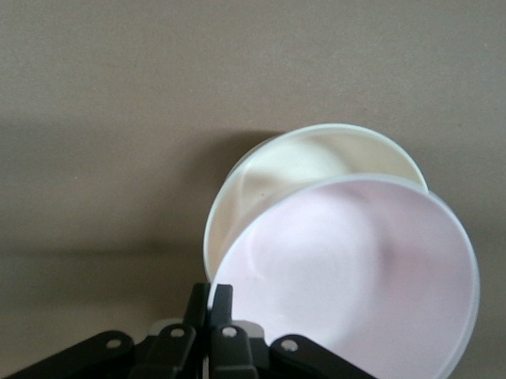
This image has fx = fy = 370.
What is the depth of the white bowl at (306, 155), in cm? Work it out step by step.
True size: about 12.7 cm
Edges: (206, 224), (396, 143)
Apparent size = sqrt((396 - 206)^2 + (224 - 143)^2) = 207 px
Distance = focal length * true size / apparent size = 370 * 12.7 / 207 = 22.7 cm
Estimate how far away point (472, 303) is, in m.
0.166
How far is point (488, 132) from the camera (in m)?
0.241
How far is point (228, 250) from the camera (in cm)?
15.6
